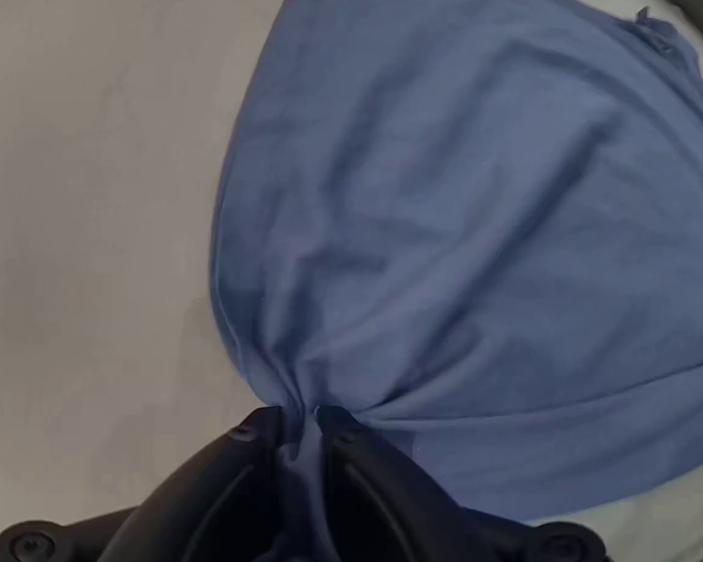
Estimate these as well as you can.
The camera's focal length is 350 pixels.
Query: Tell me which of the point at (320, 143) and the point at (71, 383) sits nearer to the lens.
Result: The point at (71, 383)
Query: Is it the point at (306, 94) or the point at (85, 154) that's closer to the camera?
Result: The point at (85, 154)
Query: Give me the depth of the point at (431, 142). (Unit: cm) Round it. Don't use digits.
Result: Eighteen centimetres
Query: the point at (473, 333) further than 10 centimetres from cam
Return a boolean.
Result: True
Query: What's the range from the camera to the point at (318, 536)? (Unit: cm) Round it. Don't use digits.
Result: Eight centimetres
